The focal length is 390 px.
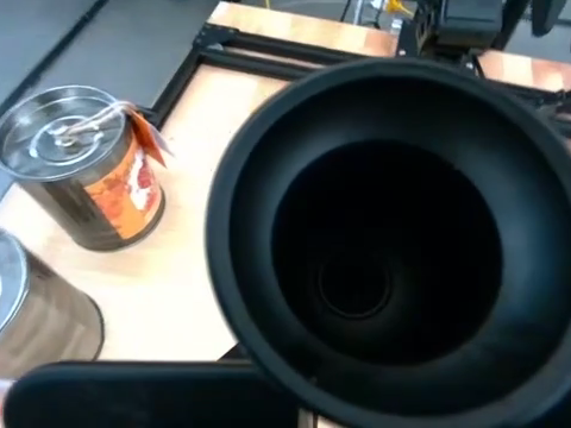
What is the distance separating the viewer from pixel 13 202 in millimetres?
313

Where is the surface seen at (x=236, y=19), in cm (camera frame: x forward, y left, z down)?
(67.8, 8.7, -34.1)

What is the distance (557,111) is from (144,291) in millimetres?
570

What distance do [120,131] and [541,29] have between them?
252 millimetres

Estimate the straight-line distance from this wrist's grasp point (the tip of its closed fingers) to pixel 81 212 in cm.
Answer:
19.8

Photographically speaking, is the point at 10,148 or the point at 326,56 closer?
the point at 10,148

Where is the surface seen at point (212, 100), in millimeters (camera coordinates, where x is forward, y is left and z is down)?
(585, 111, -171)

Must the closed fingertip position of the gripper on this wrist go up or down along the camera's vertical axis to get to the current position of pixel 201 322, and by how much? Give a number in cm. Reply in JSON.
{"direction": "down", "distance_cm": 5.5}

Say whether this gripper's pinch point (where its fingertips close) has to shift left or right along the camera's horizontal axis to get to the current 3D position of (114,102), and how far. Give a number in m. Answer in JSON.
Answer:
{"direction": "left", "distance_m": 0.118}

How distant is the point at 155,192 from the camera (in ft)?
0.948

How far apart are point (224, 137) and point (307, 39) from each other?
24.5 centimetres

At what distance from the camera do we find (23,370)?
0.187m

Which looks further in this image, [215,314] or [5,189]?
[5,189]

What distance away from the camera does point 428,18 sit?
49.3 cm

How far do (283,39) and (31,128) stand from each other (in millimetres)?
487

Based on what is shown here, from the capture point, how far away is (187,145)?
0.538 m

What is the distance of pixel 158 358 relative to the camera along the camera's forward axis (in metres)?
0.252

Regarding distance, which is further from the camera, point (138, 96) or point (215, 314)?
point (138, 96)

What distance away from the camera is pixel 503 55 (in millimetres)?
638

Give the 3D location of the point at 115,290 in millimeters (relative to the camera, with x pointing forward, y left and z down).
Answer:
(276, 121, 55)

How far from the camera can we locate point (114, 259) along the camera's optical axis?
0.289 metres

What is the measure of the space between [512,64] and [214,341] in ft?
2.121

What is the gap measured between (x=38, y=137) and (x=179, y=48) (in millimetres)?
2076

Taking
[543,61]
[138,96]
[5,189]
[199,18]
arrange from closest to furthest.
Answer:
1. [5,189]
2. [543,61]
3. [138,96]
4. [199,18]

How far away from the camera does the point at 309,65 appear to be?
2.025 feet

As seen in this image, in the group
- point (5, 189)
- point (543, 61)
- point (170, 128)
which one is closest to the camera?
point (5, 189)

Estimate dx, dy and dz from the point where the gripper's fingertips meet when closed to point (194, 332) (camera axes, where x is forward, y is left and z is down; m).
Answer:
(0.152, 0.074, 0.060)
